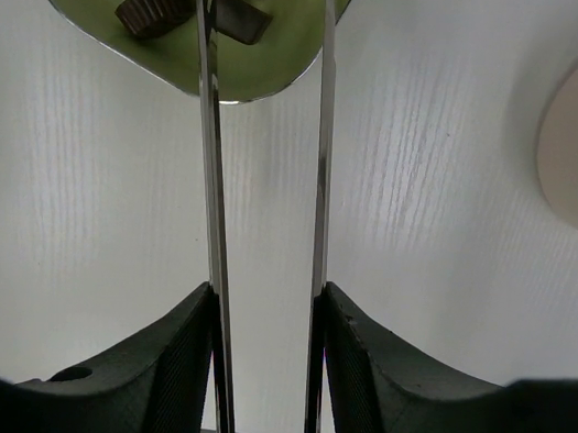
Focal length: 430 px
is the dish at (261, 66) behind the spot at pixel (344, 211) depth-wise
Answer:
No
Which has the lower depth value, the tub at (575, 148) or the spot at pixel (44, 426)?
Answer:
I'd say the spot at pixel (44, 426).
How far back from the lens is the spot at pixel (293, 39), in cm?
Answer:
20.9 centimeters from the camera.
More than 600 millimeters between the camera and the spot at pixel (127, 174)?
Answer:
No
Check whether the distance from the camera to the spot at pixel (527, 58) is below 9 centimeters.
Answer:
No
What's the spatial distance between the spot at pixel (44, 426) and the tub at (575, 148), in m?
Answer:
Straight line: 0.232 meters.
